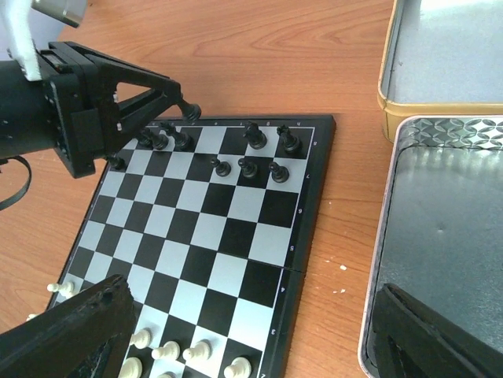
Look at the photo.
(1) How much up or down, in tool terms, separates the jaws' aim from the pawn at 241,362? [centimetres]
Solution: Down by 14.9 centimeters
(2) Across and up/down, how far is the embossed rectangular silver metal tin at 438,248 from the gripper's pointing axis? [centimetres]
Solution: Right by 13.1 centimeters, down by 6.6 centimeters
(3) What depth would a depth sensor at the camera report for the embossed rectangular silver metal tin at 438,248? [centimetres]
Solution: 21.7 centimeters
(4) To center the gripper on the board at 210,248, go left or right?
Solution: Left
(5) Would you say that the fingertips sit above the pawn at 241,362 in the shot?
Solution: Yes
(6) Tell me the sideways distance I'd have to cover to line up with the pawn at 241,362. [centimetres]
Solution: Left by 1.0 centimeters
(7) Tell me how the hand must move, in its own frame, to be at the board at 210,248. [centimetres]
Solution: Left by 4.1 centimeters, down by 10.7 centimeters, forward by 15.4 centimeters
